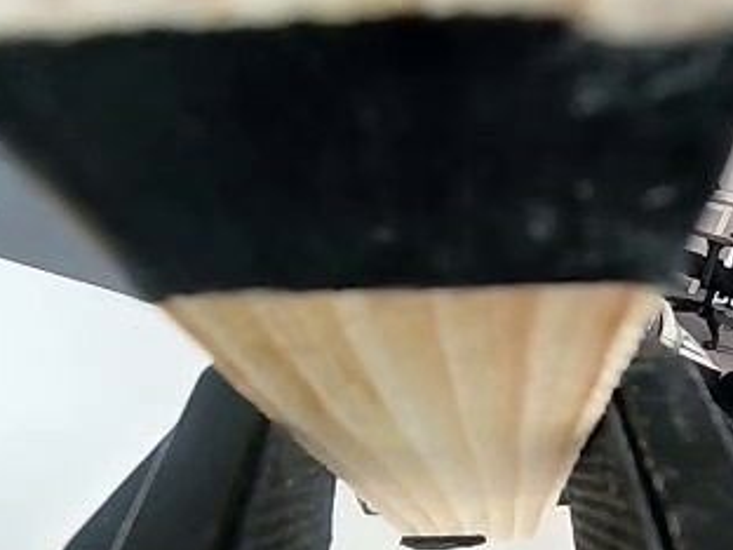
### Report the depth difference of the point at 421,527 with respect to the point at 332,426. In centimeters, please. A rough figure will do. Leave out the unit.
3

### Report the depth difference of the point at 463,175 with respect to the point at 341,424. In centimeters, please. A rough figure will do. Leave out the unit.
-2

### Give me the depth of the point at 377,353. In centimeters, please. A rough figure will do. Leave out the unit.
5

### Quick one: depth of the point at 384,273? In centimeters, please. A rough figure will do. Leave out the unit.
5

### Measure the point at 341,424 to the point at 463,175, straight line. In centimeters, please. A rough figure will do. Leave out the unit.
3

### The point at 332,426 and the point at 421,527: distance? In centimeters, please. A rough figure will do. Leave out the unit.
4

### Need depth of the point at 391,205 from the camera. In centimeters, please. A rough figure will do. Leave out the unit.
4

